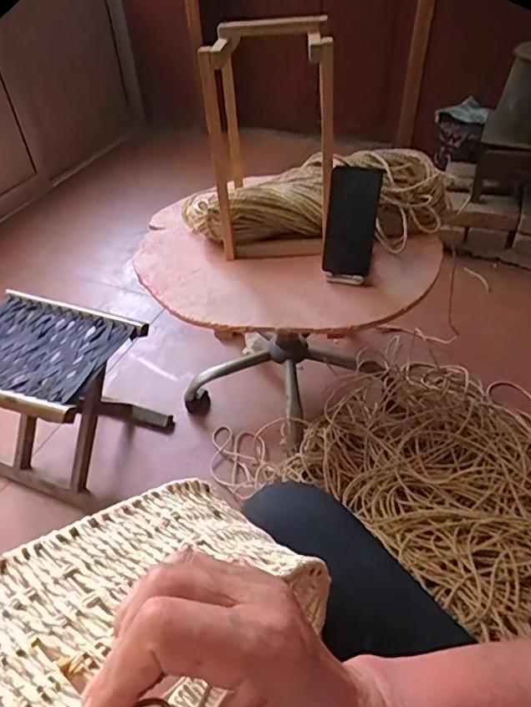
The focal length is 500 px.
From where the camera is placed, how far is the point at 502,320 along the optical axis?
1.432m

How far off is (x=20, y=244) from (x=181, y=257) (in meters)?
1.026

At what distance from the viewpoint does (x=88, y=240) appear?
1.622 meters

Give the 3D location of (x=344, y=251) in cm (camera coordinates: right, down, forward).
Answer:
(12.6, -16.4, 81.1)

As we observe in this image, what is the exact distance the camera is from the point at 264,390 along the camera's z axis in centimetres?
117.8

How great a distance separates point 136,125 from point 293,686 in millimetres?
2172

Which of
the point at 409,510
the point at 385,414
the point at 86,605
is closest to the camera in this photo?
the point at 86,605

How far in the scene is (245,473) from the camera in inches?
40.18

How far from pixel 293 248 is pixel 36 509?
0.715 metres

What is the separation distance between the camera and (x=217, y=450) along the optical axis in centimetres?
107.0

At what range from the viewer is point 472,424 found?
3.418 feet

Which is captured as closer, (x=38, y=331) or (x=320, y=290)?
(x=320, y=290)

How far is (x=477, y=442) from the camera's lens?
3.249 ft

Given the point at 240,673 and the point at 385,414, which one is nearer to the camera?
the point at 240,673

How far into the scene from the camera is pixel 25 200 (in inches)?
68.77

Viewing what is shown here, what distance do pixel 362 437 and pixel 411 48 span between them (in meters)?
1.084

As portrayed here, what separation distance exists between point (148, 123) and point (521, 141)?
1466 mm

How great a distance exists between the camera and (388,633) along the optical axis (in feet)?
1.455

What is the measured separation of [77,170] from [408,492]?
5.194 ft

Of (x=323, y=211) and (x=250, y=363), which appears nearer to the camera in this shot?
(x=323, y=211)

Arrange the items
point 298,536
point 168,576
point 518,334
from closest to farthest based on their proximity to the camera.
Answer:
point 168,576 → point 298,536 → point 518,334

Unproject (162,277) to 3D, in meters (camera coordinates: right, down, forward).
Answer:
(-0.175, -0.129, 0.858)

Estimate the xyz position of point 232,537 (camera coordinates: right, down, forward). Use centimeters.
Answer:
(-2.2, 12.4, 33.8)
